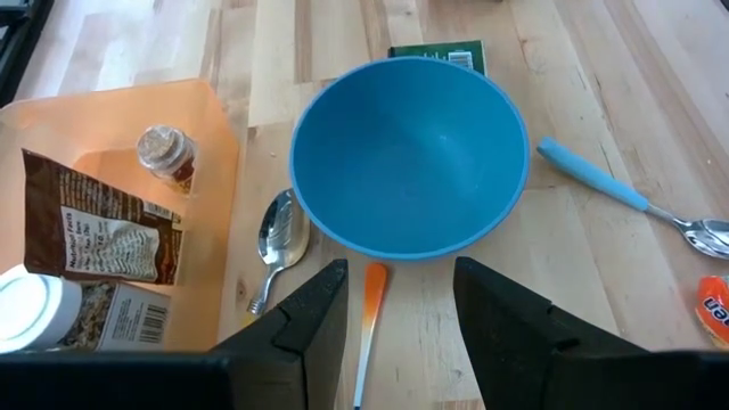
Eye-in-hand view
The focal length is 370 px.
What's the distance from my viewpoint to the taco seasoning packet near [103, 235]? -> 0.216 m
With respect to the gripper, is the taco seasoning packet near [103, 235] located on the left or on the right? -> Left
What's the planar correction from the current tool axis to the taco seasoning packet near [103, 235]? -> 0.167 m left / 0.033 m down
